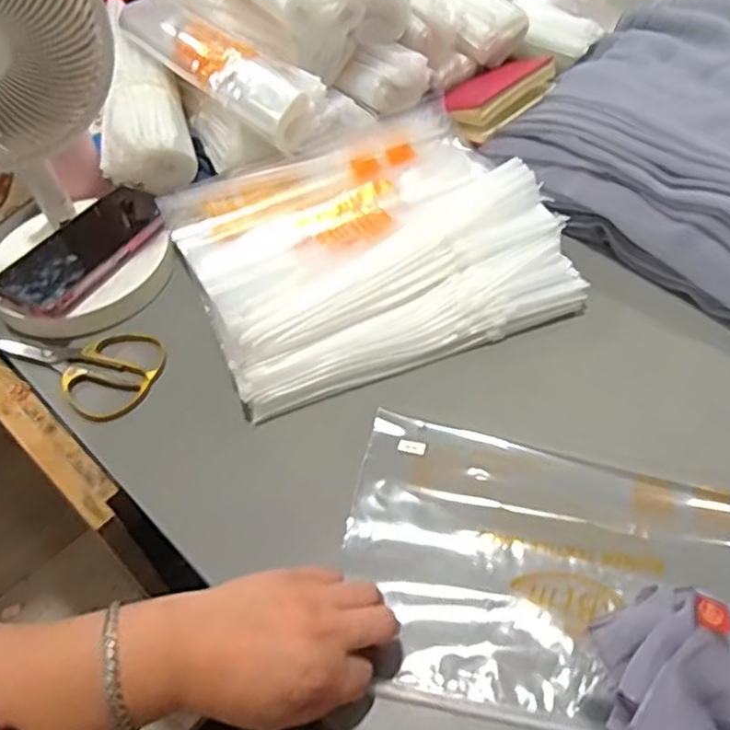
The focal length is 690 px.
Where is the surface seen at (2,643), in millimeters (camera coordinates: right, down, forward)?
(-177, 136, 362)

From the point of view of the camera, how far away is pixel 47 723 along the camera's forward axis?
1.144 ft

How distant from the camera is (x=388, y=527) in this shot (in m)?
0.484

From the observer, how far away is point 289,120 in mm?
668

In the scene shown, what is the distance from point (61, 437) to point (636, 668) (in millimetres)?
468

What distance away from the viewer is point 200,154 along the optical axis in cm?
74.1

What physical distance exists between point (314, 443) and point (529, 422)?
20.3cm

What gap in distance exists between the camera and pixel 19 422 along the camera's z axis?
58.1cm

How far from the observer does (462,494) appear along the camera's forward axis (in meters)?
0.497

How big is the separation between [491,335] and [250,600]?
29.5 centimetres

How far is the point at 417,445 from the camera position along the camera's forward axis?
1.737 feet

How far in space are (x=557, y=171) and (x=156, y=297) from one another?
397 millimetres

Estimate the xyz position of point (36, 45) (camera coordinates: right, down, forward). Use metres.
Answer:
(-0.242, -0.236, 0.510)

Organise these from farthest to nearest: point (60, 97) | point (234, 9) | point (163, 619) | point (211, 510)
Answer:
point (234, 9), point (211, 510), point (60, 97), point (163, 619)

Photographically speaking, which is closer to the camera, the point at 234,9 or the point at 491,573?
the point at 491,573

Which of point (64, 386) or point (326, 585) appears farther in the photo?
point (64, 386)

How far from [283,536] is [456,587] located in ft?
0.780

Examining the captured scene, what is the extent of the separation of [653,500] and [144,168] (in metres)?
0.561

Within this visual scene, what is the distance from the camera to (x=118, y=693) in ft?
1.181

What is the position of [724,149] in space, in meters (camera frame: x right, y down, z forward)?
(0.336, -0.201, 0.611)

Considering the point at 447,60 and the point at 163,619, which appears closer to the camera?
the point at 163,619

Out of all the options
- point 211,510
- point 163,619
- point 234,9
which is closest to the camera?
point 163,619

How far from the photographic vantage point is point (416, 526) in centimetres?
48.4
